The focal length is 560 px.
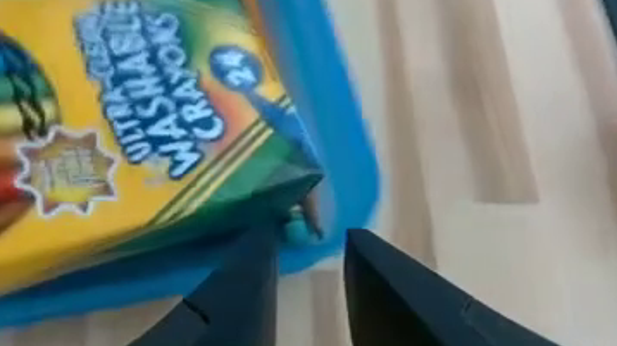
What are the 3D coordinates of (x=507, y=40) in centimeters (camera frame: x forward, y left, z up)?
(23.8, -8.2, 5.5)

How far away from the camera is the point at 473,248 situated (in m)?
0.189

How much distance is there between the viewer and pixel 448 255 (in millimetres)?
187

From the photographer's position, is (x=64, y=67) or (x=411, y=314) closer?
(x=411, y=314)

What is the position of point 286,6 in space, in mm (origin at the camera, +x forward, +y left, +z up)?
(194, 8, 59)

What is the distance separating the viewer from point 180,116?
0.132 metres

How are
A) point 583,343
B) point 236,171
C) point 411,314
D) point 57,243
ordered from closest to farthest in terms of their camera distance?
point 411,314 < point 57,243 < point 236,171 < point 583,343

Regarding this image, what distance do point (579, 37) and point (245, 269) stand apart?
21.7 cm

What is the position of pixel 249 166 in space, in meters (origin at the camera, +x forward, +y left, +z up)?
(0.135, 0.015, 0.002)

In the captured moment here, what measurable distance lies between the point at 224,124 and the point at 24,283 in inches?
2.26

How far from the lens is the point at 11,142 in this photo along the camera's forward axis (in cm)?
11.3

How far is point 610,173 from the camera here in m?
0.215

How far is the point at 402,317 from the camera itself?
75mm

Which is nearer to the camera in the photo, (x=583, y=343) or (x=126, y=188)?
(x=126, y=188)

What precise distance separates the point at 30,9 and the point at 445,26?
164 millimetres

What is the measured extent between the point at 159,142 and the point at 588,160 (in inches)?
6.45

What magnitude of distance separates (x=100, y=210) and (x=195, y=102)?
3.7 centimetres

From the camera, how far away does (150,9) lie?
0.144 metres

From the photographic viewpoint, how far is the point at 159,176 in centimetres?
12.3

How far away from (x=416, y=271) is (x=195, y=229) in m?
0.063

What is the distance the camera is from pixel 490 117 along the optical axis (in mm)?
217

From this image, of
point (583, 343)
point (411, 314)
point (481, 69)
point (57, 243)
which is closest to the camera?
point (411, 314)

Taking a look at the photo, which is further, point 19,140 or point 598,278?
point 598,278
